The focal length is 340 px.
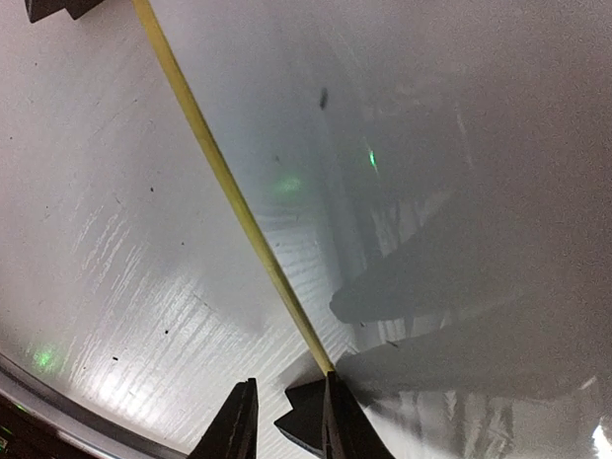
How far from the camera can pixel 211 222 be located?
9.7 cm

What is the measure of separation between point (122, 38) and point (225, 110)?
0.038 meters

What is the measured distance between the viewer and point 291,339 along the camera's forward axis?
0.116 m

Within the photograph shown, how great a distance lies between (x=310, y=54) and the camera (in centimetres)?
8.6

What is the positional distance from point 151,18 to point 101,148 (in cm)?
4.1

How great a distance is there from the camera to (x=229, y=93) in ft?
0.282

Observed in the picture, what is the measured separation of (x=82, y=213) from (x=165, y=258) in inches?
1.21

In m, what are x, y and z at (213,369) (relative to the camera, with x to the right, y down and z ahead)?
(-0.034, 0.053, 0.116)

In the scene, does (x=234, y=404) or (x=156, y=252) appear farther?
(x=156, y=252)

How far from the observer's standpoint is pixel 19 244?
8.7 cm

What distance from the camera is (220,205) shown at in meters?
0.096

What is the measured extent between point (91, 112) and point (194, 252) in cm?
5.4

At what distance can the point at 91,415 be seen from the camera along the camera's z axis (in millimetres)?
116

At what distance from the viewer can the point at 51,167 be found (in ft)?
0.270

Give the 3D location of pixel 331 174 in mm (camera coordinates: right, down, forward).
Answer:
(7, -16, 98)

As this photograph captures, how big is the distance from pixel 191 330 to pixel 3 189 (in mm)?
83

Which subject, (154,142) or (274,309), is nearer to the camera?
(154,142)

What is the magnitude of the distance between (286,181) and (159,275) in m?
0.051

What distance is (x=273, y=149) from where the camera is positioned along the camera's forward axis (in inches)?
3.67

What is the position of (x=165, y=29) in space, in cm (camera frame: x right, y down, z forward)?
(-3.9, -5.6, 7.6)
